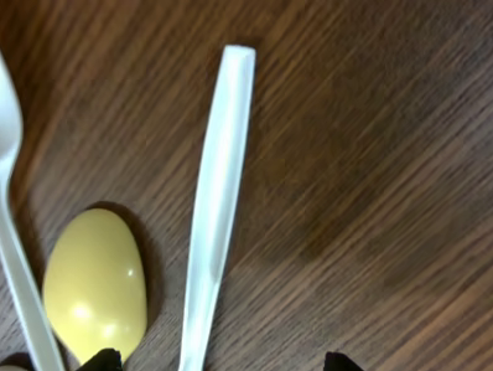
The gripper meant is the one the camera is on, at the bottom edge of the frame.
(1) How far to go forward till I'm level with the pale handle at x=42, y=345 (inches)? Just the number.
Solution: 1.5
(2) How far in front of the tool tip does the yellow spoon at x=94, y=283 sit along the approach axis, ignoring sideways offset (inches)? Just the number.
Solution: 1.1
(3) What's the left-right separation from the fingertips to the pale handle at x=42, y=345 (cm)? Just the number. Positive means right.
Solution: -6.3
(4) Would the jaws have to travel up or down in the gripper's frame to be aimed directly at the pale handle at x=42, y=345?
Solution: down
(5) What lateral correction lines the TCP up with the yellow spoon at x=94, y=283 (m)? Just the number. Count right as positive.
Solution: -0.037
